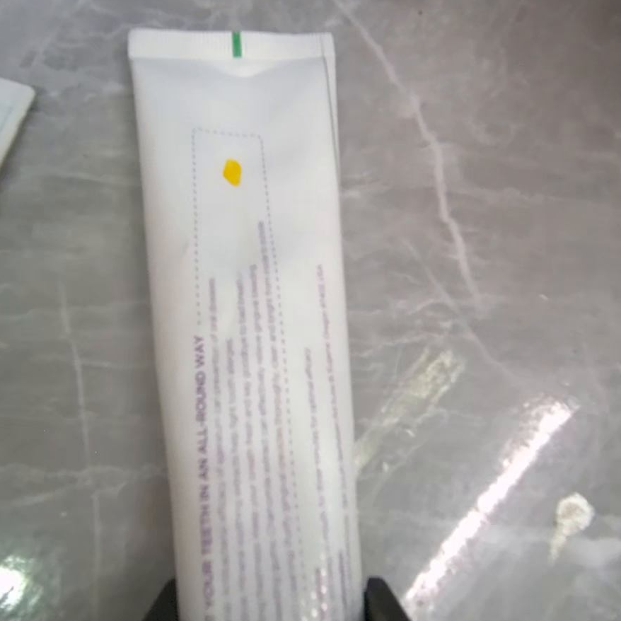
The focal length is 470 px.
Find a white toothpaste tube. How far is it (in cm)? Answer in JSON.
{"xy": [247, 287], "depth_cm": 9.7}
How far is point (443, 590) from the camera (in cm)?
10.2
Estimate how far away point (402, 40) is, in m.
0.12
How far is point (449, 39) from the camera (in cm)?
12.4
